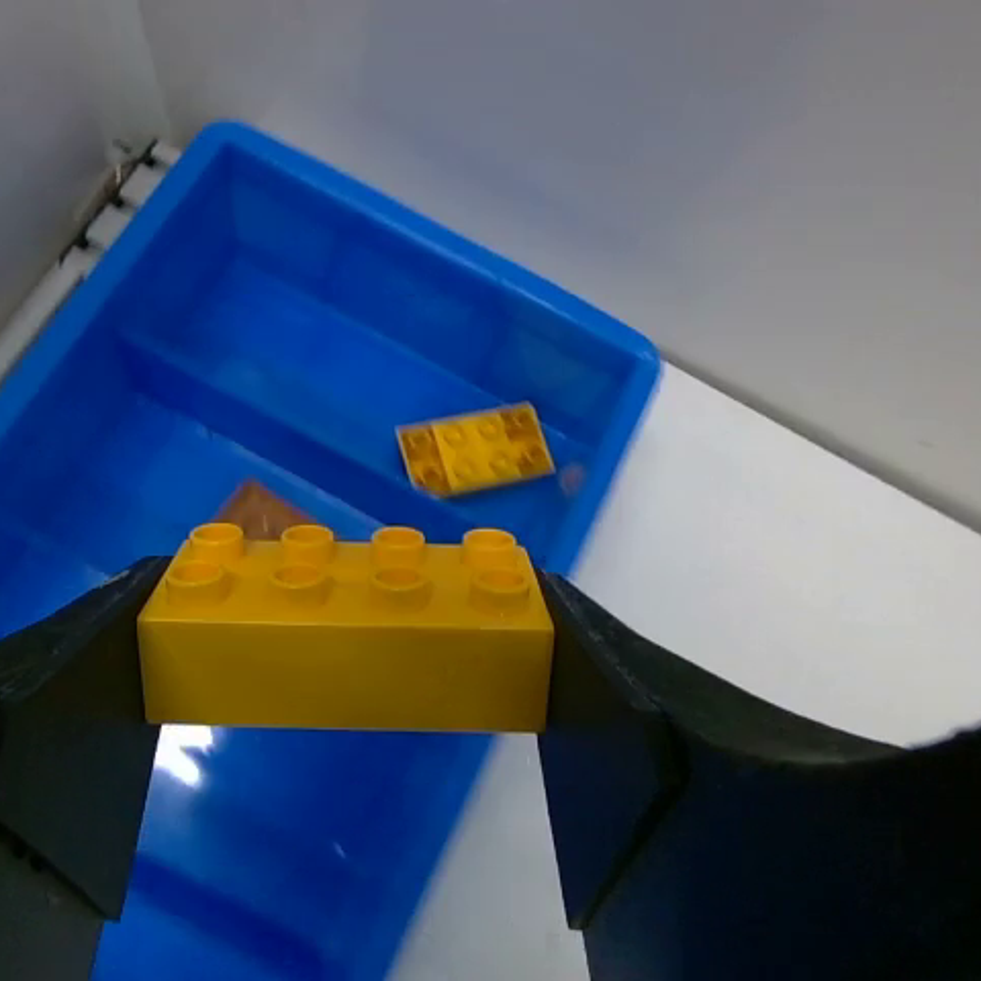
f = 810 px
**Does the flat orange plate surpass 3.3 inches in width?
[a] Yes [b] No**
b

**Find the depth of the flat orange plate.
[a] 14 inches [b] 6 inches [c] 29 inches [d] 3 inches**
a

**Which lies at a shorter distance from the camera: the orange-yellow block or the blue bin?
[a] the blue bin [b] the orange-yellow block**
b

